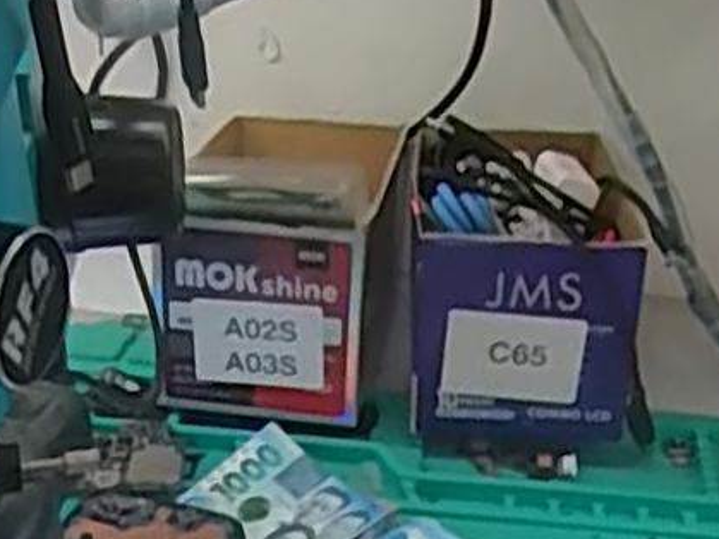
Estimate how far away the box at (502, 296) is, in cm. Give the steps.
Edges: (453, 119), (455, 447)
True size: about 16.2 cm
Size in pixels = sqrt((455 - 453)^2 + (447 - 119)^2) = 328 px
Focal length: about 1250 px
Distance = focal length * true size / size in pixels = 1250 * 16.2 / 328 = 61.7 cm
